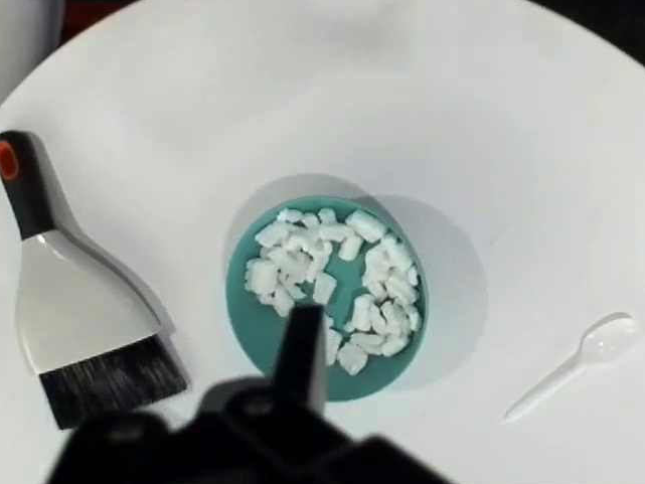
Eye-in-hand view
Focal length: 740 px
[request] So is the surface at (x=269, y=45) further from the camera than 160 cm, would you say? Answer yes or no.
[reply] no
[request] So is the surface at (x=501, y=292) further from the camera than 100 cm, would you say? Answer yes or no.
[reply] no
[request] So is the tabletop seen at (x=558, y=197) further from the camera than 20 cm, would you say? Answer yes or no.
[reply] yes
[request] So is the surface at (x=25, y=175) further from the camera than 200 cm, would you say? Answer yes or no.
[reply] no
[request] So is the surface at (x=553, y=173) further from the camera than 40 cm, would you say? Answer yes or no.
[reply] yes
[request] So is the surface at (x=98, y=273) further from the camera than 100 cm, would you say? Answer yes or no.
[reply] no
